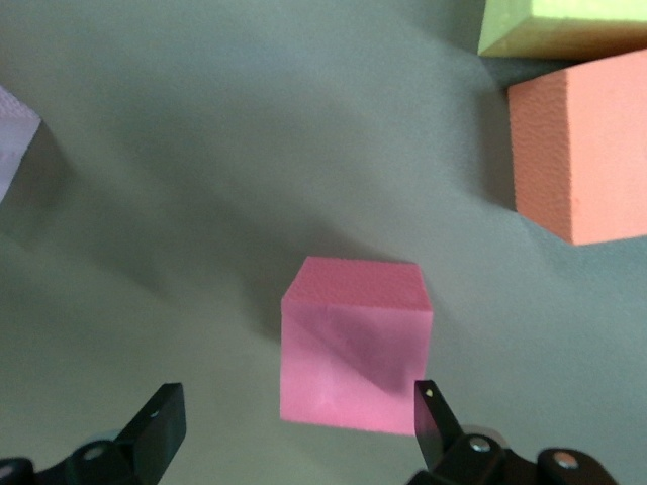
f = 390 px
Distance of the cube at (354, 349) from the lens?
1. 58 cm
2. 24 cm
3. 16 cm
4. 38 cm
3. 16 cm
Please tell me the depth of the surface at (356, 434) as seen from the camera.
1. 12 cm
2. 24 cm
3. 47 cm
4. 95 cm
2. 24 cm
Now find how far the surface at (475, 40) is from the cube at (354, 349).
1. 14 cm
2. 8 cm
1. 14 cm
checking depth order, the surface at (387, 461) or the surface at (486, 218) nearer the camera?
1. the surface at (387, 461)
2. the surface at (486, 218)
2. the surface at (486, 218)
So how far away from us is the surface at (475, 40) in this picture?
1. 25 cm
2. 17 cm
2. 17 cm
Depth reading at the surface at (365, 227)?
1. 33 cm
2. 20 cm
2. 20 cm
